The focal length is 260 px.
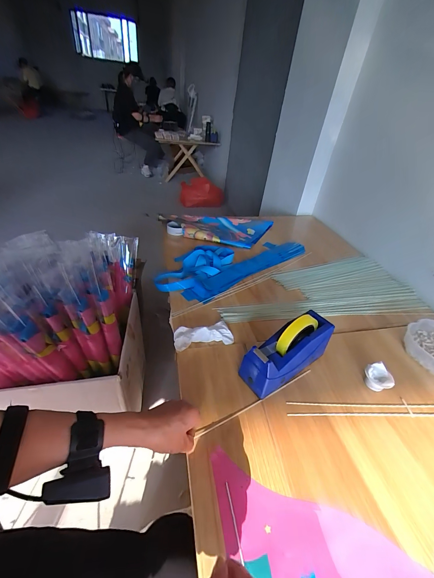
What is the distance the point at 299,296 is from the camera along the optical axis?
2.568 ft

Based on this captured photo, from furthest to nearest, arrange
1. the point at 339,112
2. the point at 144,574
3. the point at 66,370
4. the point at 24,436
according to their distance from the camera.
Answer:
the point at 339,112 → the point at 66,370 → the point at 144,574 → the point at 24,436

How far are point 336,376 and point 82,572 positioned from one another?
506 mm

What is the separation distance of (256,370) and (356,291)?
1.727 feet

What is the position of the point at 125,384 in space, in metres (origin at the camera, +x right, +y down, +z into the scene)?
(-0.233, 0.243, 0.653)

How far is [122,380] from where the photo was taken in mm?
632

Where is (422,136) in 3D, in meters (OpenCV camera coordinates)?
(1.073, -0.796, 1.339)

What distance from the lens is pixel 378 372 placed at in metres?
0.531

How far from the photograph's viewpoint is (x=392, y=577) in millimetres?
320

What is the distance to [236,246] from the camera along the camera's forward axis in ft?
3.283

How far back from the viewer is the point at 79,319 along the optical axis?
0.577 meters

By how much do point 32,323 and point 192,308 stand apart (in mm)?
356

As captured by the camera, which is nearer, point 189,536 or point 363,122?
point 189,536

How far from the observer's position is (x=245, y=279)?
2.691 feet

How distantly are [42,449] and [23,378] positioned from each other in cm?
39.2

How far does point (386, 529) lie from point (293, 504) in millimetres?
129

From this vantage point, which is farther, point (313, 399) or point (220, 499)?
point (313, 399)

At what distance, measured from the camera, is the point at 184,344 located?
567 millimetres

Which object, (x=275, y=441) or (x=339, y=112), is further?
(x=339, y=112)

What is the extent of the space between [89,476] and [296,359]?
14.45 inches

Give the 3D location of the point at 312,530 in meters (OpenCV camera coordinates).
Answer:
(0.130, 0.327, 0.348)

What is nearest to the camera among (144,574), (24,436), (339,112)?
(24,436)

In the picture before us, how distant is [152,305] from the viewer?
1415 millimetres
